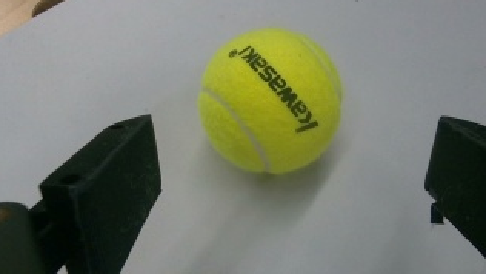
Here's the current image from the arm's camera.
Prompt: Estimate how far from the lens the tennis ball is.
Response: Approximately 5.0 in

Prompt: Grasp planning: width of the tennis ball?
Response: Approximately 2.3 in

